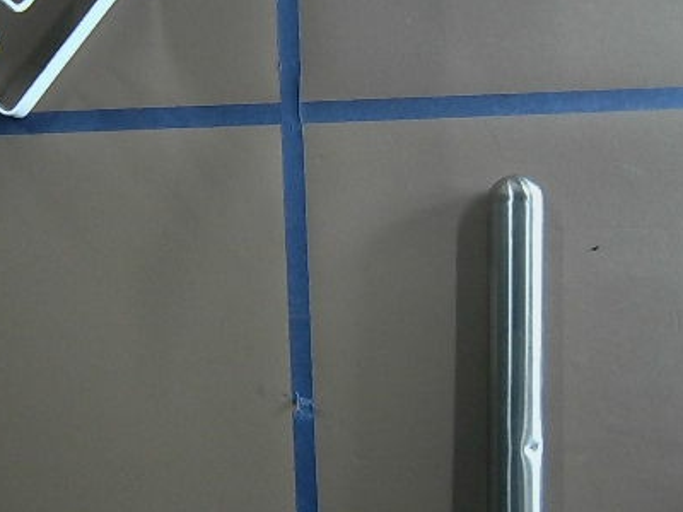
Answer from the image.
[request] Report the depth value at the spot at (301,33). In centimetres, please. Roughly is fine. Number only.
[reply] 35
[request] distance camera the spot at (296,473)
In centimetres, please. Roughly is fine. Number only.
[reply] 36
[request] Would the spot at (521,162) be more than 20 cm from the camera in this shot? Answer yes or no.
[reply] yes
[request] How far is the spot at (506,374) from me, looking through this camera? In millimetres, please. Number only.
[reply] 358
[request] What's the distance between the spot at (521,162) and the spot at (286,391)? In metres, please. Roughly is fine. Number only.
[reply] 0.15
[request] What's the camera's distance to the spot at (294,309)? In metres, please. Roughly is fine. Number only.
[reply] 0.36
